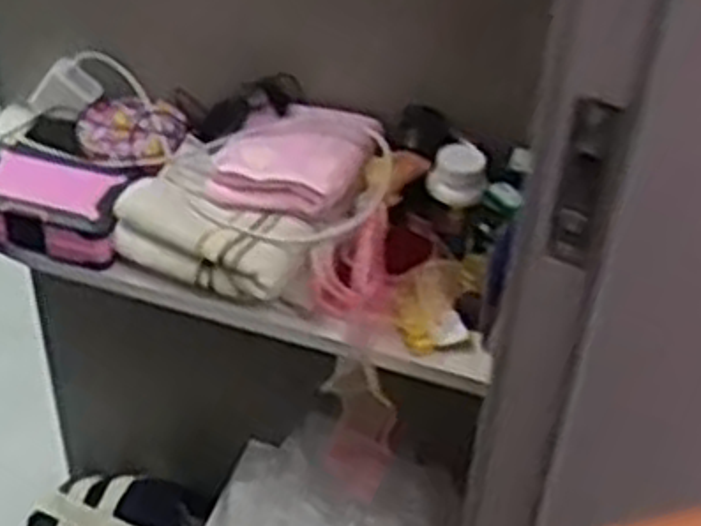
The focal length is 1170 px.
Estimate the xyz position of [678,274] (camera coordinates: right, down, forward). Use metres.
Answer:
(0.198, 0.007, 0.706)

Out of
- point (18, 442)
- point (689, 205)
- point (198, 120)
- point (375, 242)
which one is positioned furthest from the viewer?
point (18, 442)

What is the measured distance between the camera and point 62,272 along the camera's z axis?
1.021 m

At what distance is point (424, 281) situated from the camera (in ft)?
3.142

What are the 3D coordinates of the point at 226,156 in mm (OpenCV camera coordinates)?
(-104, -90, 983)

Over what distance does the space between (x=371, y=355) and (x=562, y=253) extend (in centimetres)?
26.5

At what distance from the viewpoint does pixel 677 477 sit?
2.740 feet

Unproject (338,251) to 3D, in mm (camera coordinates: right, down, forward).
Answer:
(-10, -9, 956)

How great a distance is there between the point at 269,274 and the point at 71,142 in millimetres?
269

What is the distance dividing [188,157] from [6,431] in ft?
3.868

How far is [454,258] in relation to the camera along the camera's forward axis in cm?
99.8

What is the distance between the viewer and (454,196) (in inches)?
38.79

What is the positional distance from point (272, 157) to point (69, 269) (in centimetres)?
20.7

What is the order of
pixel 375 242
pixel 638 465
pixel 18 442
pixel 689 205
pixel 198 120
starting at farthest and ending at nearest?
pixel 18 442, pixel 198 120, pixel 375 242, pixel 638 465, pixel 689 205

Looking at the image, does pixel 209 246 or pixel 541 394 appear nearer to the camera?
pixel 541 394

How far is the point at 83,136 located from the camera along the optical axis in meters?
1.072

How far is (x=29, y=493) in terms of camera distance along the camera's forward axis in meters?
2.064

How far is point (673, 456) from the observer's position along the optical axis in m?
0.824

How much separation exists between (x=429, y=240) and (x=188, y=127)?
0.805ft

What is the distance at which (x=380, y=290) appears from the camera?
96.3cm

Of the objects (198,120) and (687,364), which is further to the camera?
(198,120)

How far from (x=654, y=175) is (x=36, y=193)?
1.863 ft

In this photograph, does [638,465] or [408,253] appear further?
[408,253]
